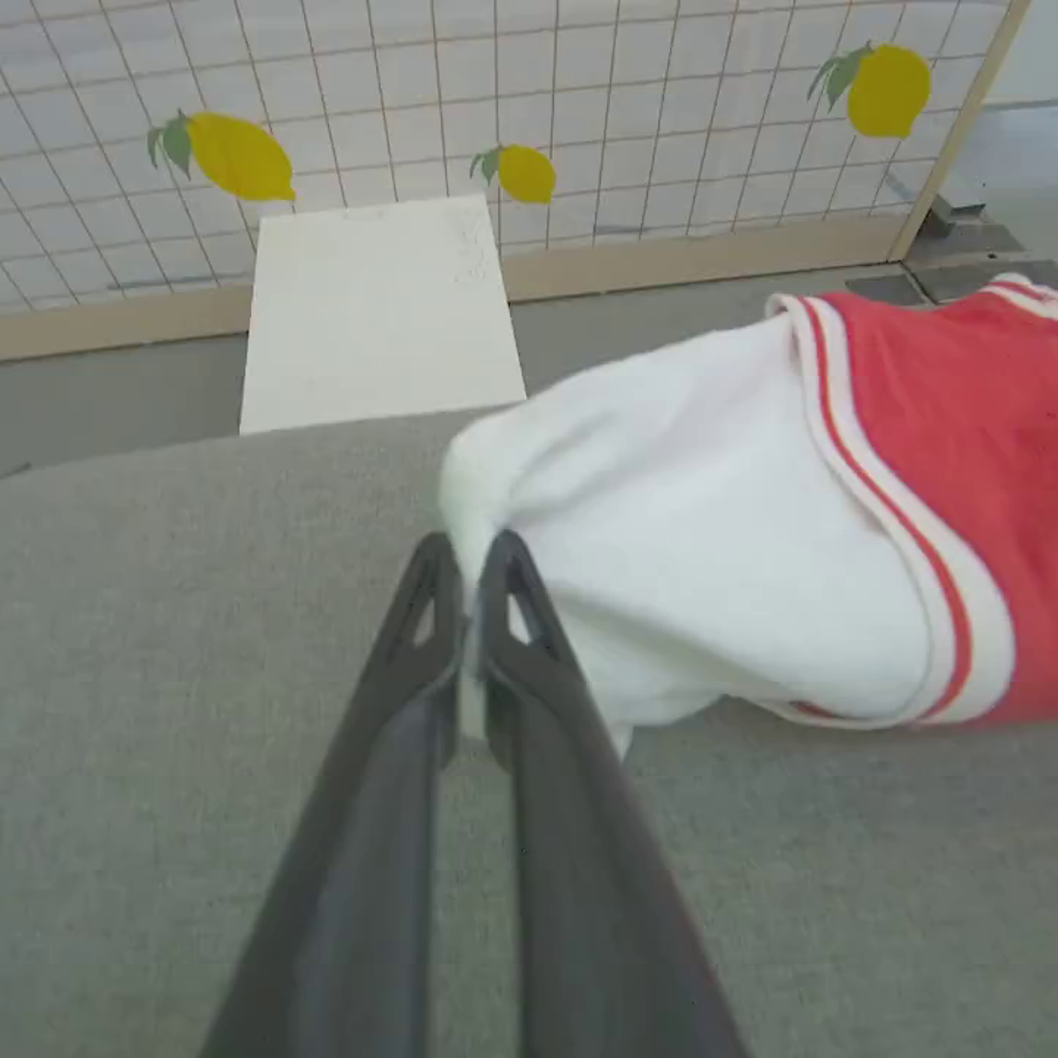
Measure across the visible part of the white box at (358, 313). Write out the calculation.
Actual span ≈ 22.4 cm
Endpoints: (251, 327), (506, 295)
Apparent span = sqrt((506 - 251)^2 + (327 - 295)^2) = 257 px
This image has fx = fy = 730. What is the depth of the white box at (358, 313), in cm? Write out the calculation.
Depth = focal length * actual span / apparent span = 730 * 22.4 / 257 = 63.6 cm
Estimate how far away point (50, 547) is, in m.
0.257
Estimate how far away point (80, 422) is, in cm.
78.9
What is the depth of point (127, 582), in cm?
24.1
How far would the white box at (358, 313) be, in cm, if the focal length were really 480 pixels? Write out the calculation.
Depth = focal length * actual span / apparent span = 480 * 22.4 / 257 = 41.8 cm
